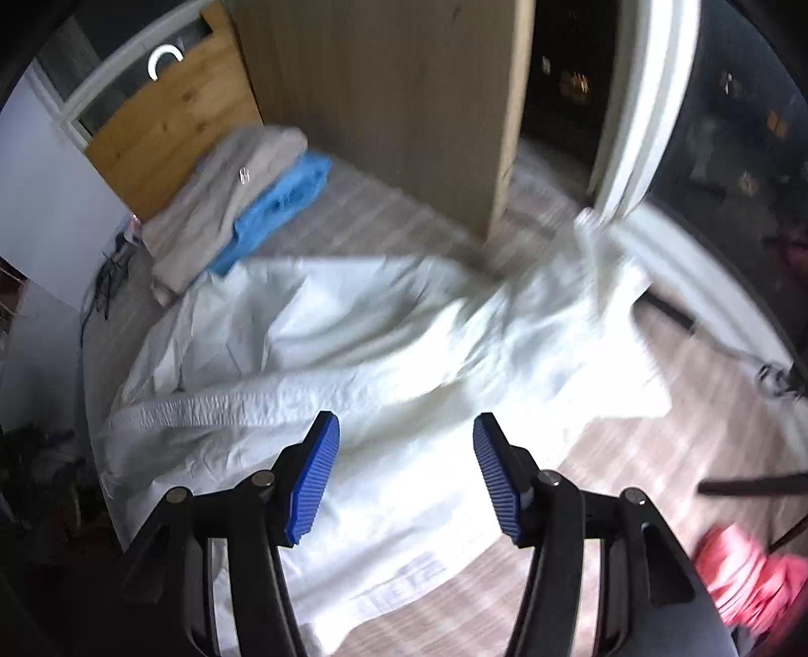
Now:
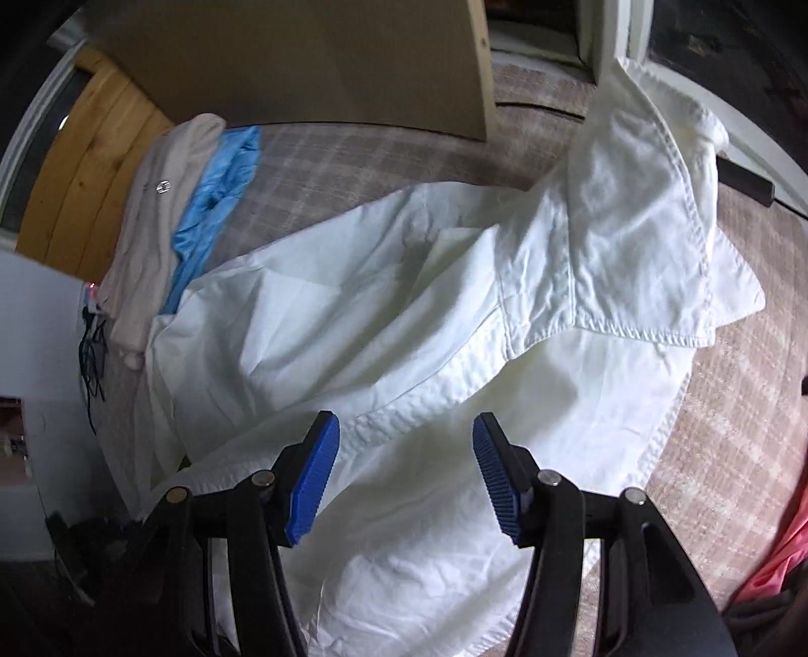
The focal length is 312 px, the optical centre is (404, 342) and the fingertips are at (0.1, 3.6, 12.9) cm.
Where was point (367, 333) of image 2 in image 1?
[360, 340]
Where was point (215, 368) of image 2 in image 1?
[240, 329]
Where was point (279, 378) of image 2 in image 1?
[289, 350]
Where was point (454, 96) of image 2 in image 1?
[475, 202]
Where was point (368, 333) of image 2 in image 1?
[360, 340]
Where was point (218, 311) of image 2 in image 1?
[258, 290]
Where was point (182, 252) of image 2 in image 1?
[238, 231]
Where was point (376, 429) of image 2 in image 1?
[346, 399]
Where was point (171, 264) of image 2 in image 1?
[228, 237]
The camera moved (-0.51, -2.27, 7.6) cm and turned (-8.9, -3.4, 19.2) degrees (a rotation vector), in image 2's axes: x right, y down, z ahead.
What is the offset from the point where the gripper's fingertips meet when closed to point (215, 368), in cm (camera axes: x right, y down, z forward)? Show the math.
In image 1: (240, 329)
Lens distortion: too large to triangulate
Depth ≈ 19.1 cm
Right of the camera ≈ -13.3 cm
Down from the camera ≈ 1.8 cm
From the fingertips = (right, down, depth) - fingertips = (-13.3, 1.8, 19.1) - (0.1, 3.6, 12.9) = (-13.4, -1.8, 6.2) cm
If I closed now, would that point be between the fingertips? no
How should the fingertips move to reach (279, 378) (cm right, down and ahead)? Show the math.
In image 1: (289, 350)
Lens distortion: small
With the camera's turn undone = (289, 350) rotated by (8.9, 3.4, -19.2) degrees = (310, 336)
Shift in y = 336 - 378 = -42 px
Pixels from centre = 336 - 342 = -6 px
Depth = (focal length × move down - pixels from centre × move ahead) / shift = (312 × (-2.27) - (-6) × 7.6) / (-42) = (-708.24 - (-45.6)) / (-42) = -662.64 / (-42) = 15.8 cm
Right of the camera ≈ -6.8 cm
Down from the camera ≈ 2.0 cm
From the fingertips = (right, down, depth) - fingertips = (-6.8, 2.0, 15.8) - (0.1, 3.6, 12.9) = (-6.9, -1.6, 2.9) cm
If I closed now, would that point be between the fingertips? no
